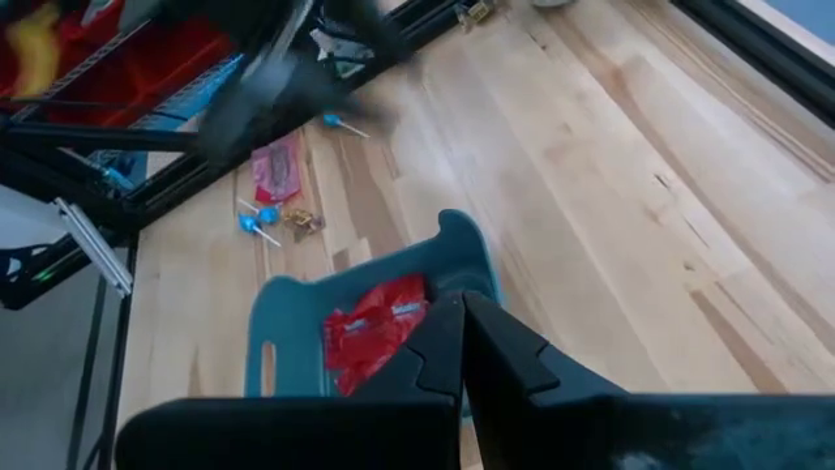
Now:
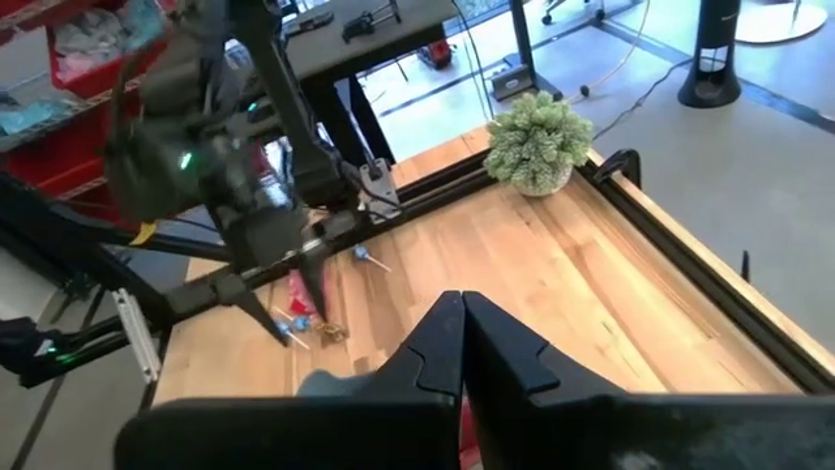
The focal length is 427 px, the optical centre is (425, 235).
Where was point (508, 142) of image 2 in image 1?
out of view
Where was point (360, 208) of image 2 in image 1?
[322, 57]
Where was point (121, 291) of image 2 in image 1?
[59, 201]
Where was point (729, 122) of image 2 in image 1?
out of view
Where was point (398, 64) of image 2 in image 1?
out of view
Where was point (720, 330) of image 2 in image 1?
out of view
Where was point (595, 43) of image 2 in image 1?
out of view
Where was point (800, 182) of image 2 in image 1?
out of view
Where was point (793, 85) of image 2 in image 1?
out of view
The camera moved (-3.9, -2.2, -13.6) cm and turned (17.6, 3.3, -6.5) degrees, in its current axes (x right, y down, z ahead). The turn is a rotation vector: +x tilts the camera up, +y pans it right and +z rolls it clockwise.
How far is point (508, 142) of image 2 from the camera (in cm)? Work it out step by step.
In image 1: out of view, so can't triangulate
Depth ≈ 58.2 cm
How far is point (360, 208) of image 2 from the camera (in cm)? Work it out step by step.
In image 1: (322, 57)
Lens distortion: small
With the camera's turn undone = (322, 57) rotated by (-17.6, -3.3, 6.5) degrees = (317, 185)
Shift in x = 317 − 360 = -43 px
Pixels from centre = 317 − 425 = -108 px
Depth = (focal length × move right − pixels from centre × move ahead) ÷ shift = (427 × (-3.9) − (-108) × (-13.6)) ÷ (-43) = (-1665.3 − 1468.8) ÷ (-43) = -3134.1 ÷ (-43) = 72.9 cm
